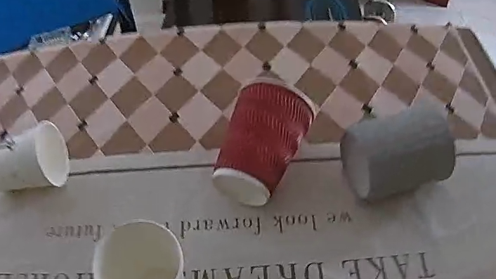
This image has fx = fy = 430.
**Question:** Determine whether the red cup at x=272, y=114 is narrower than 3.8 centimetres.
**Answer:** No

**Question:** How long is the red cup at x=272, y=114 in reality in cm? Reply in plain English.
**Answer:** It's 12.7 centimetres long.

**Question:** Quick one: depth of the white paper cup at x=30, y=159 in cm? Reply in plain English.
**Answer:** 41.0 centimetres, roughly.

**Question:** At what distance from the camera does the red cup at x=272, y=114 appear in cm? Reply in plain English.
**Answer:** It's about 42.4 centimetres away.

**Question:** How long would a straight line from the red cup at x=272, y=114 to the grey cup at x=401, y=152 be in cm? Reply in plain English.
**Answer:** That's roughly 13.1 centimetres.

